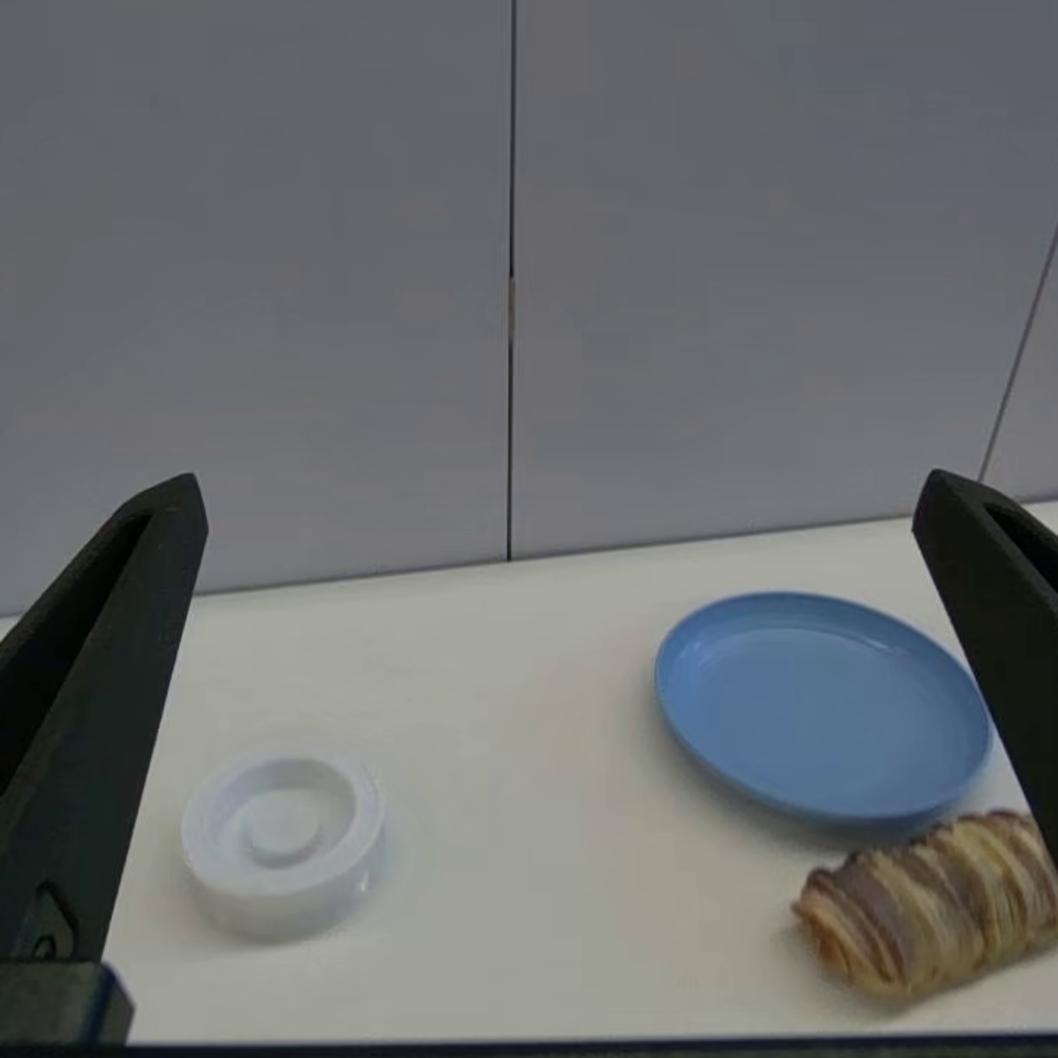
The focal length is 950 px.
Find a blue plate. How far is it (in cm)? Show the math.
Pixel: (823, 707)
Edges: (658, 654), (983, 762)
Apparent span = sqrt((983 - 658)^2 + (762 - 654)^2) = 342 px
Physical span ≈ 19.6 cm
Distance from the camera = focal length * physical span / apparent span = 950 * 19.6 / 342 = 54.4 cm
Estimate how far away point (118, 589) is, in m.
0.097
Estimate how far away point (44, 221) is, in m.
0.541
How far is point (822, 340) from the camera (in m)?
0.687
